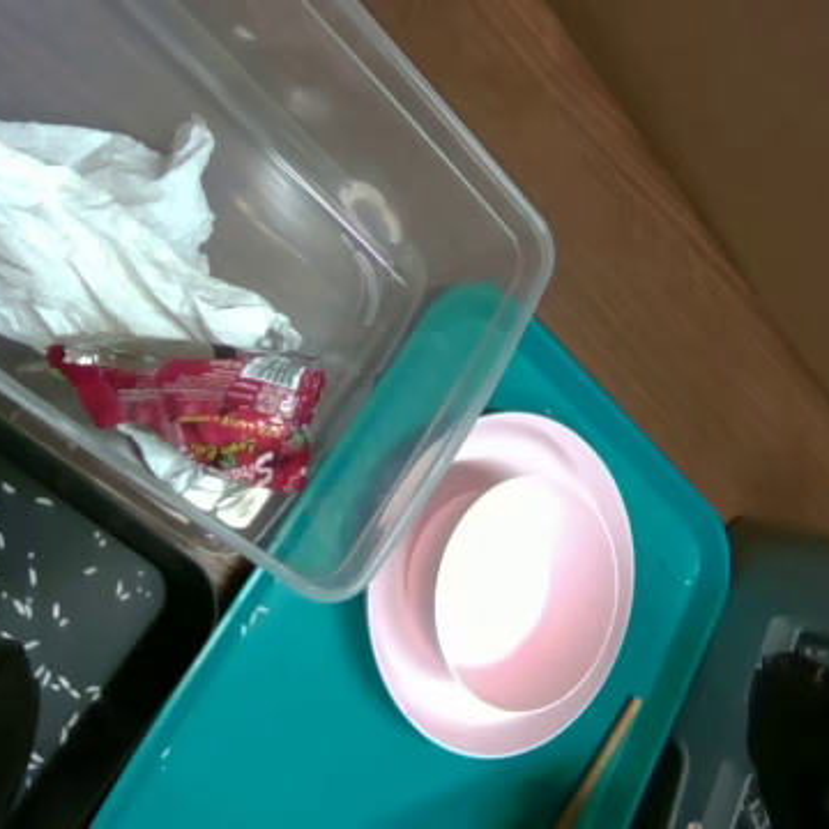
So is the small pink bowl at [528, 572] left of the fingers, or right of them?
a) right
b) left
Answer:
a
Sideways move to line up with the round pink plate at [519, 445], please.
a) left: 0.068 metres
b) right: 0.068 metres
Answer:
b
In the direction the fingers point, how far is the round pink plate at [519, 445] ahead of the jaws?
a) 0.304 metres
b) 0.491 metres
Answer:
a
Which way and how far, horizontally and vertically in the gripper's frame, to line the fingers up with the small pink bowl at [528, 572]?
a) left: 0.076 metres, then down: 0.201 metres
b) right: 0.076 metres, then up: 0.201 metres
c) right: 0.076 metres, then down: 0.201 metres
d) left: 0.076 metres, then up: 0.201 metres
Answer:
c
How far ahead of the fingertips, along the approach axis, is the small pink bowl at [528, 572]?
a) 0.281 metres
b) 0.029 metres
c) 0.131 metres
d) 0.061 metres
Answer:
a
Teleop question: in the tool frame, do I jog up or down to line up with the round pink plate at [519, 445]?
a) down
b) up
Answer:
a
